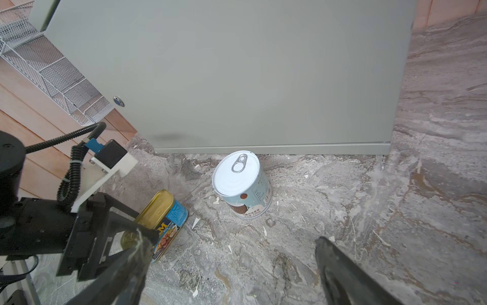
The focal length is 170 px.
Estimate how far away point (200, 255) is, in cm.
25.4
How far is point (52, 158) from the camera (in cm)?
58.6
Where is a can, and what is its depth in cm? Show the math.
Location: (241, 183)
Opposite edges: (221, 196), (265, 174)
Size in the image = √((265 - 221)² + (196 - 174)²) = 49 px
Physical size ≈ 6.6 cm
Depth = focal length × physical size / size in the image = 170 × 6.6 / 49 = 22.9 cm
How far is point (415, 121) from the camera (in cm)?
24.0
